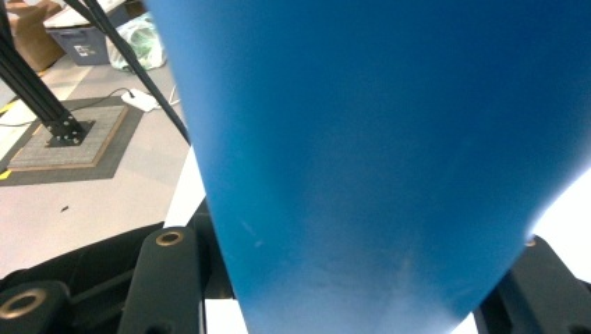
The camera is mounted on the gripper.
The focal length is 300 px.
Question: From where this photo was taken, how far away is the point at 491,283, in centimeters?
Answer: 6.5cm.

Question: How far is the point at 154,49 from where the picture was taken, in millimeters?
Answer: 2143mm.

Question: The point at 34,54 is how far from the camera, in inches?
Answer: 84.7in.

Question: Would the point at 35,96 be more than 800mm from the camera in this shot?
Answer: Yes.

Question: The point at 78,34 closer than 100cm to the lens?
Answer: No.

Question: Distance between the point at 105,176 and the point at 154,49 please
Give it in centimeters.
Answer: 115.6cm.

